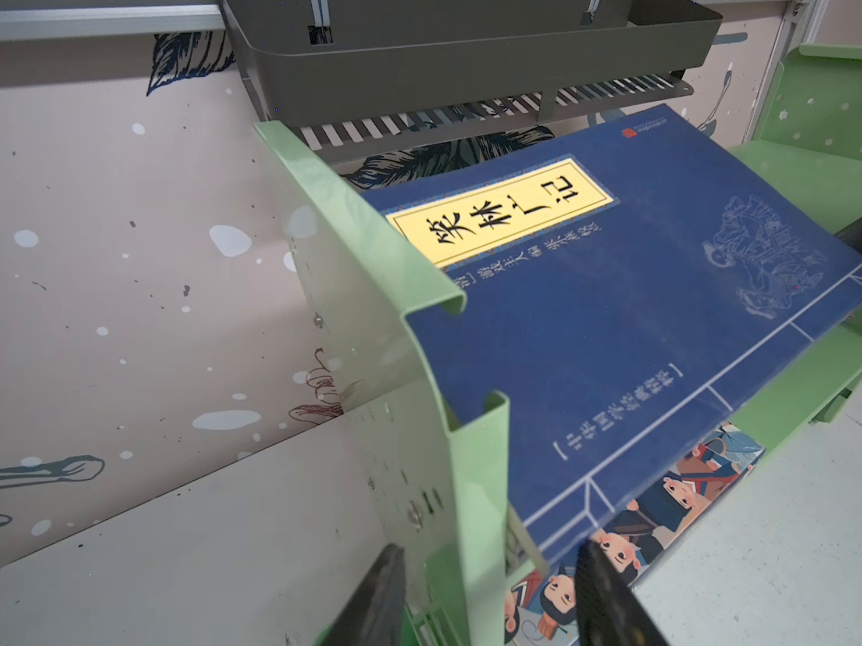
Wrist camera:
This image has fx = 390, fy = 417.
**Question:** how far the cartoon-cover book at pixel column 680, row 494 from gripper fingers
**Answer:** around 9 in

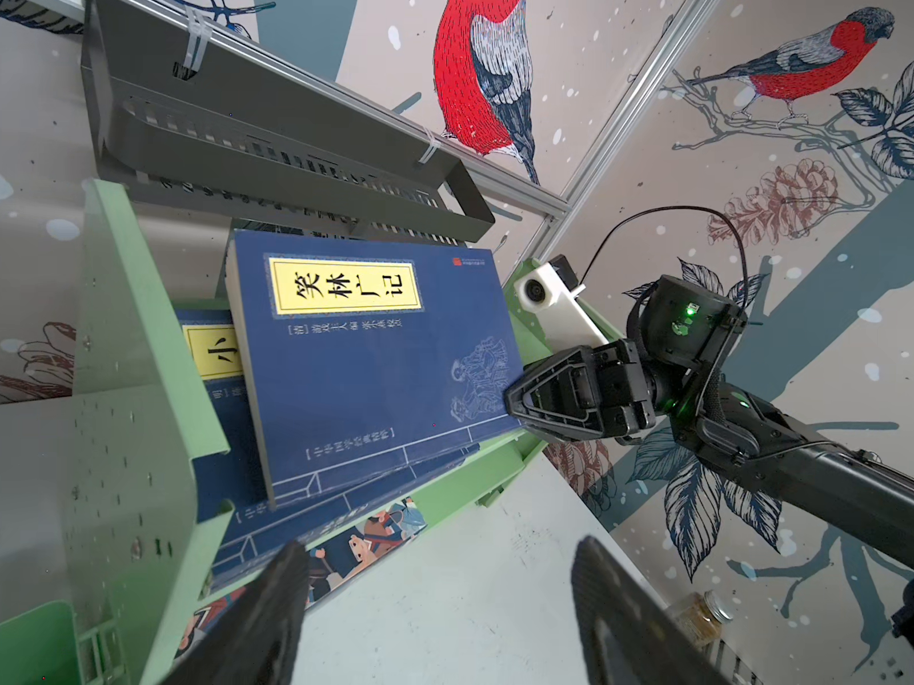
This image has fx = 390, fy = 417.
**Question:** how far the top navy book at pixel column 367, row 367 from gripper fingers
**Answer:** around 5 in

